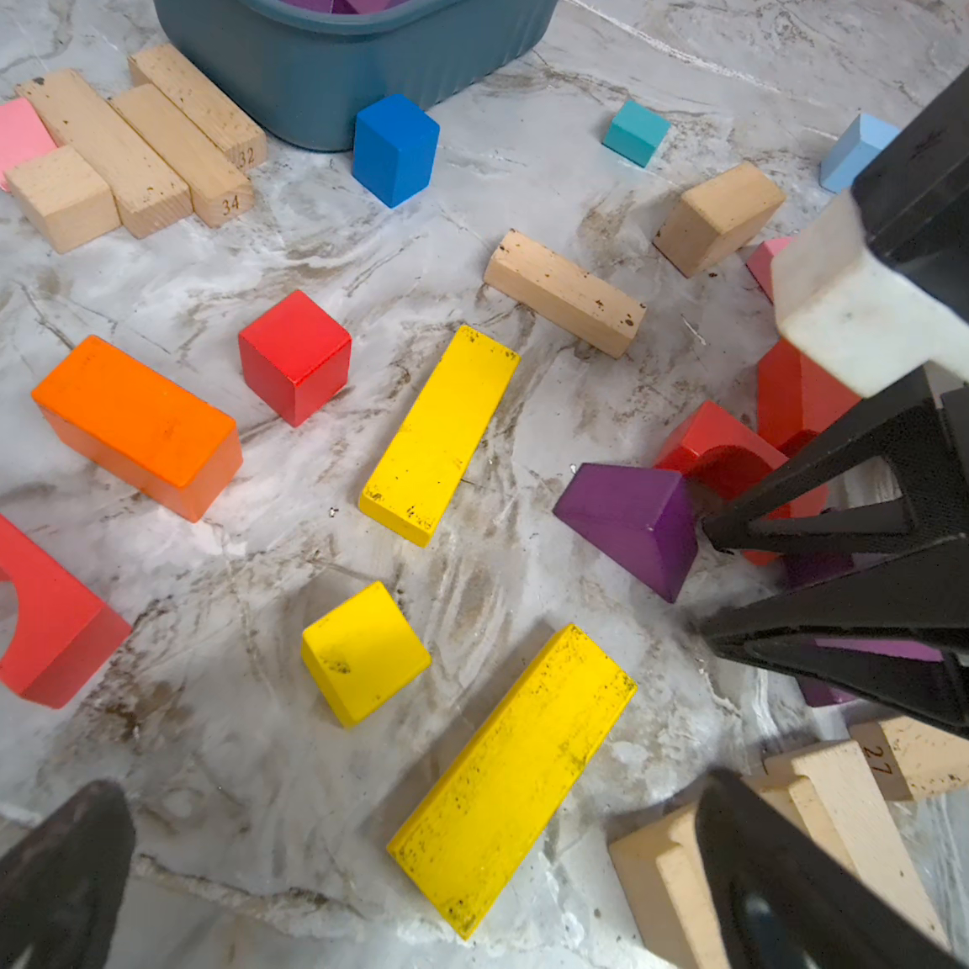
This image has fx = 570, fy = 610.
If sunlight bounced off a mirror at the teal cube at (639, 129) and landed on the yellow bar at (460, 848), which way in the frame would the reflected light travel, right or left? Return JSON.
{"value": "left"}
Viewed upside down, would the teal cube at (639, 129) look lower in the photo than the yellow bar? Return JSON.
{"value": "yes"}
Suppose the image were accidentally flipped horizontally. Would the yellow bar then show up to the right or left of the teal cube at (639, 129)? Return JSON.
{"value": "right"}
